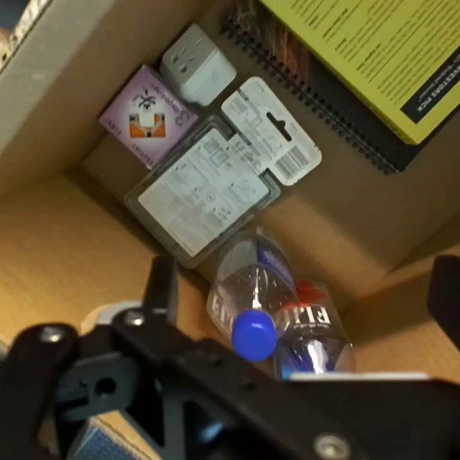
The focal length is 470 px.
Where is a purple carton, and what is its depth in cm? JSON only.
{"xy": [147, 119], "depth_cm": 39.4}
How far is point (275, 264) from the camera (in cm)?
37.7
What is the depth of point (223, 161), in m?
0.440
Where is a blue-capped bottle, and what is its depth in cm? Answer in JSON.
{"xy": [252, 288], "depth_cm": 34.5}
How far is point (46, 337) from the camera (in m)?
0.105
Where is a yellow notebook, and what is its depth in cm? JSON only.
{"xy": [411, 50], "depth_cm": 38.5}
